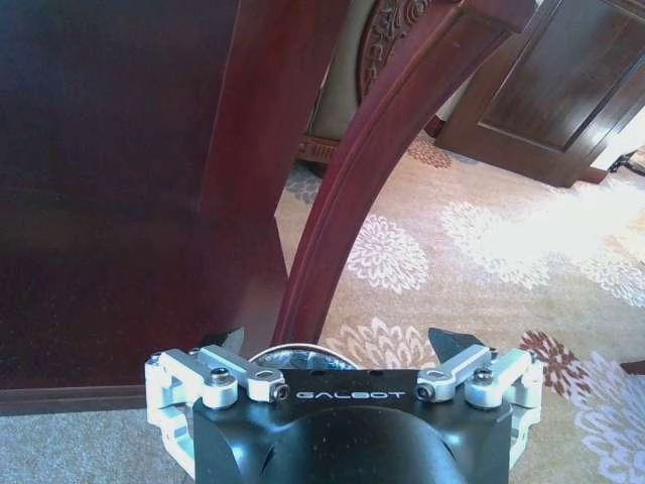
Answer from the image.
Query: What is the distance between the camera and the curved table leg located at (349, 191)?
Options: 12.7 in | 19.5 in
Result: 19.5 in
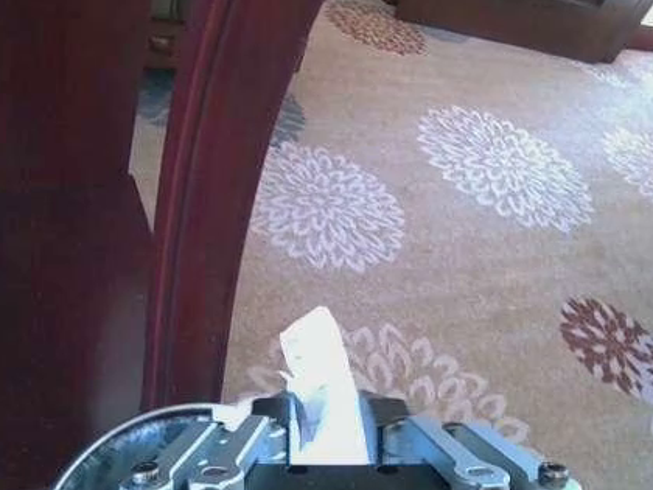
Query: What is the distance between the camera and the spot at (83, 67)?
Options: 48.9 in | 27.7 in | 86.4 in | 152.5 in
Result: 27.7 in
